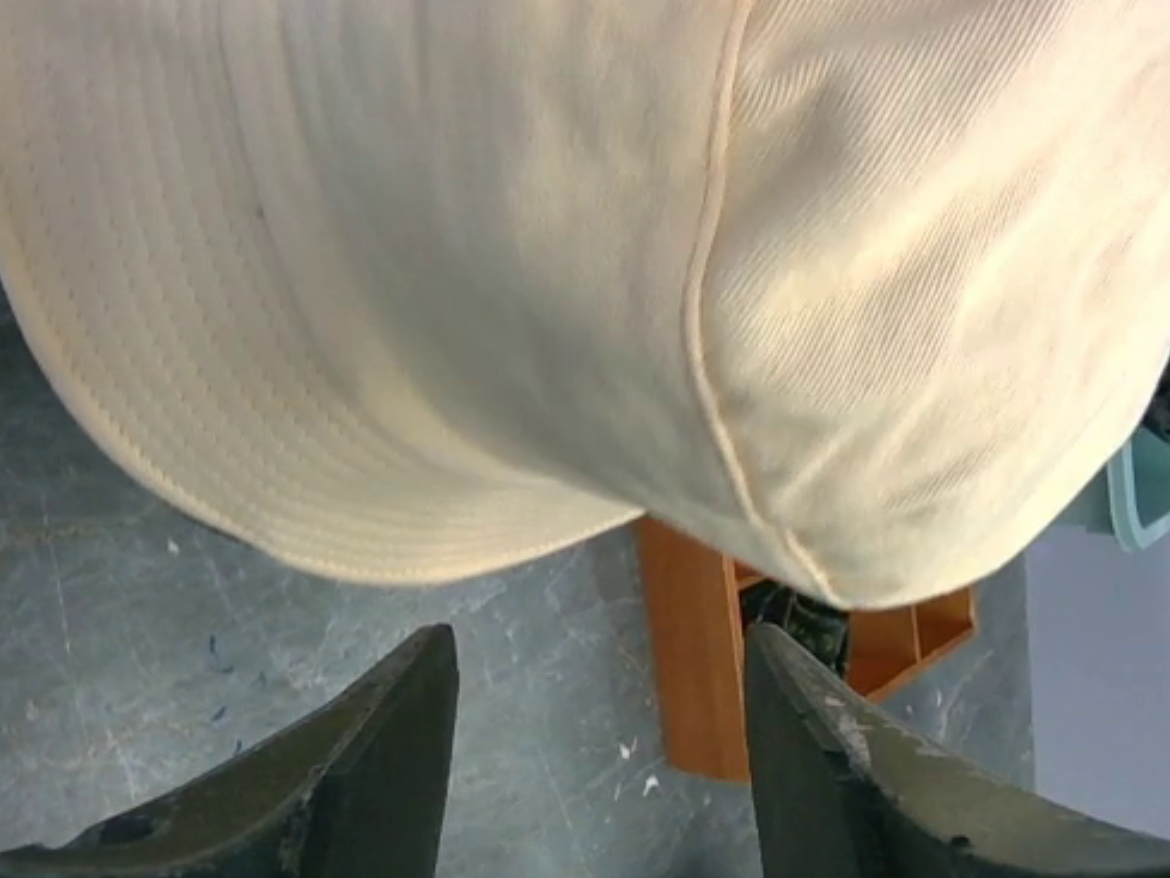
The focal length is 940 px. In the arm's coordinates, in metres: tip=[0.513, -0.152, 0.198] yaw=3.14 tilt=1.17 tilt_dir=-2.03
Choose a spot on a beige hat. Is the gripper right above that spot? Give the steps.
Beige hat: at (439, 261)
Where the gripper would land: (159, 624)
Offset right in the picture ≈ -0.030 m, after correcting for the viewing angle (in raw pixels, the point is right of the landing spot)
Offset up in the picture ≈ 0.054 m
Picture right, in the arm's axes = (cos(yaw), sin(yaw)) = (cos(3.14), sin(3.14)) = (-1.000, 0.002)
Picture up, in the arm's axes = (-sin(yaw), cos(yaw)) = (-0.002, -1.000)
Move = offset right · picture right + offset up · picture up = -0.030 · (-1.000, 0.002) + 0.054 · (-0.002, -1.000) = (0.030, -0.054) m
Target = tip + move = (0.513, -0.152) + (0.030, -0.054) = (0.543, -0.206) m
Distance to move = √(0.030² + (-0.054)²) = 0.062 m
Lined up (within 0.02 m)? 0.062 ≥ 0.02, so no
